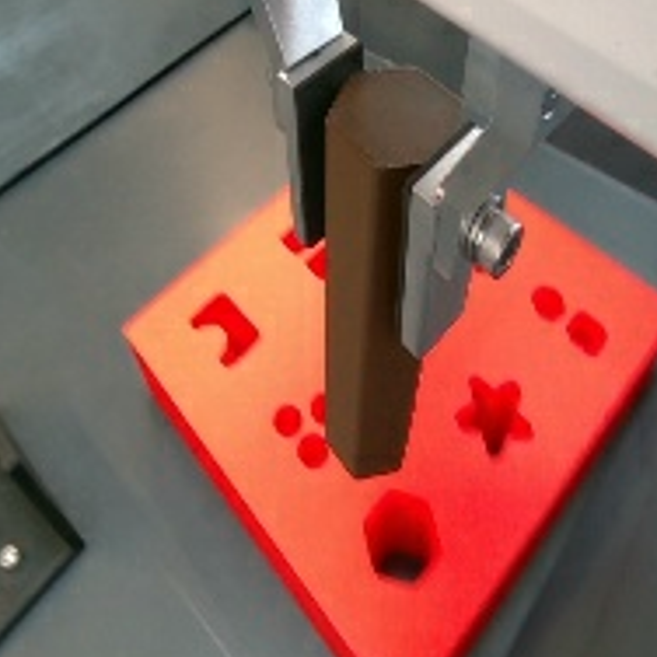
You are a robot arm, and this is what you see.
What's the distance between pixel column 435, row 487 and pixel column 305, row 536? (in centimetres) Around 6.5 cm.
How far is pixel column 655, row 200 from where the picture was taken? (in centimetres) Around 41.2 cm.
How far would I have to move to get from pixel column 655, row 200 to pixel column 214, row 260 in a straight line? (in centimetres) Around 33.1 cm.
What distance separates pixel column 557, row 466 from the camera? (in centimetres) Around 25.9 cm.
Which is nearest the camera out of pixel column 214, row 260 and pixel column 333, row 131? Pixel column 333, row 131.
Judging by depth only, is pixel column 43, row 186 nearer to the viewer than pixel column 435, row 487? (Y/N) N.
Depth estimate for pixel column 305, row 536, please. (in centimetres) Around 25.5 cm.
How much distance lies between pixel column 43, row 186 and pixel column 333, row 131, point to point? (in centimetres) Around 45.0 cm.
